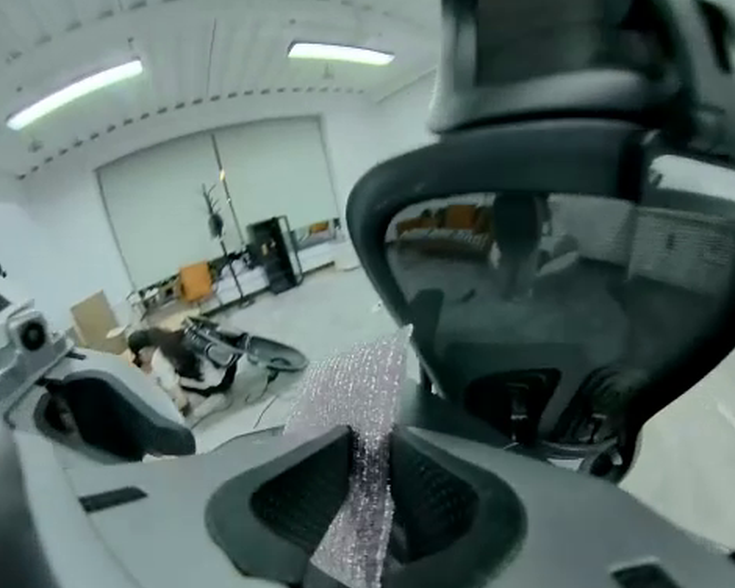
The surface at 293,255 is how far from the camera? No need to be exact. Reply in plain English. That's 3.4 m.
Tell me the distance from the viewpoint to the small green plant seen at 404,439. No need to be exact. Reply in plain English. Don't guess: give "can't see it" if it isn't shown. can't see it
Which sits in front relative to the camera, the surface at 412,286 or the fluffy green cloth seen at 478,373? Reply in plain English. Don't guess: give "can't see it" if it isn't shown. can't see it
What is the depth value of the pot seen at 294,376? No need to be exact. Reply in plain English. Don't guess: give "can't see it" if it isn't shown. can't see it
